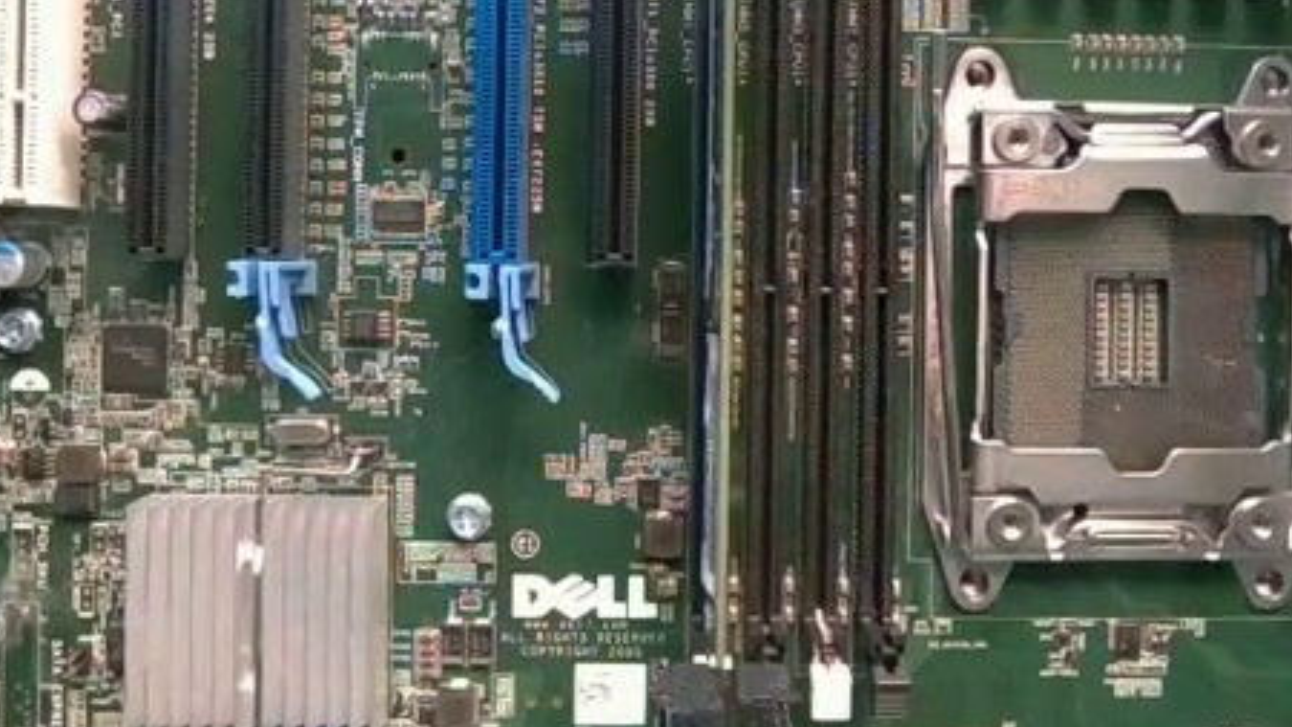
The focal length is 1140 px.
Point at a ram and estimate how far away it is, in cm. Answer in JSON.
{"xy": [719, 254], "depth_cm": 19.2}
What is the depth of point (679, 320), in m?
0.21
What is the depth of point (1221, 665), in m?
0.21
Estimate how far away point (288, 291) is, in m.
0.20
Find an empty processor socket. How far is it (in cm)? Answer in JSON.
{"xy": [1135, 326], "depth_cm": 21.1}
